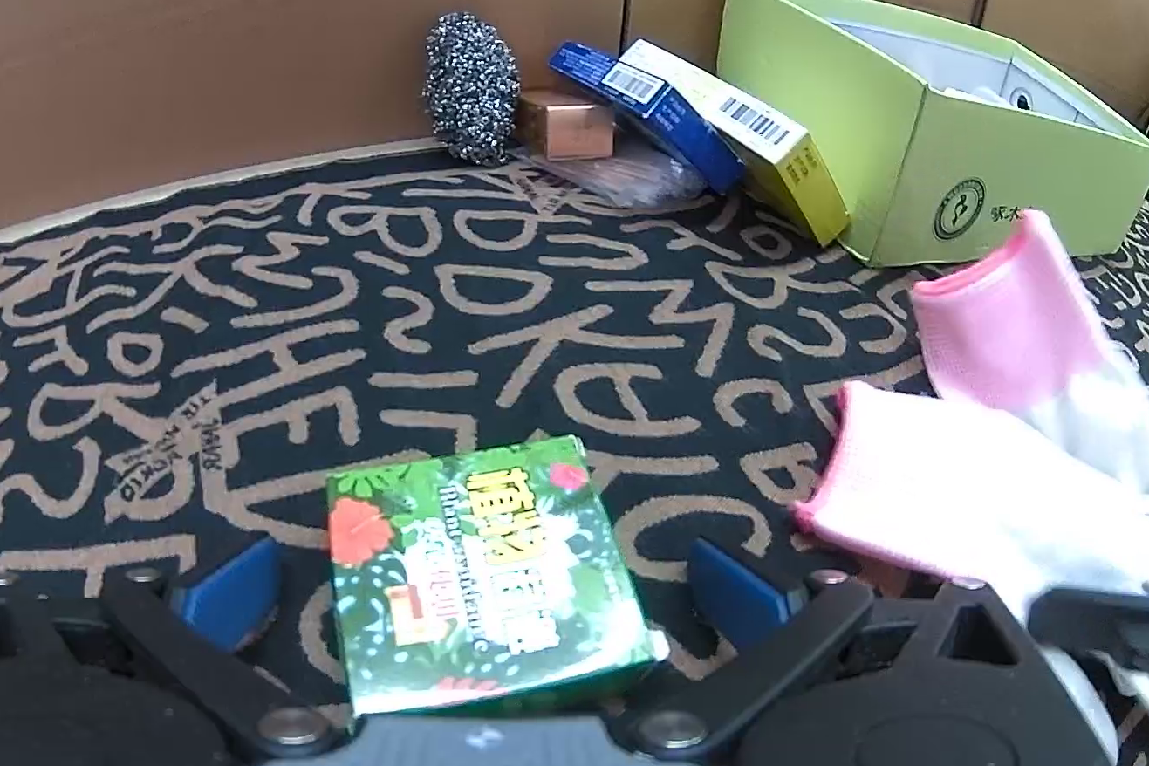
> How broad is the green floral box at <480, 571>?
6 centimeters
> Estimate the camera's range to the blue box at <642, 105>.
23 centimeters
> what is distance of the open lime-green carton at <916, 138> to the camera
20 centimeters
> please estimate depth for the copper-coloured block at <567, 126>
26 centimeters
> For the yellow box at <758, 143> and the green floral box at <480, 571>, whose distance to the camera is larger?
The yellow box
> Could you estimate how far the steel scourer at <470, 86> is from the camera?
28 centimeters
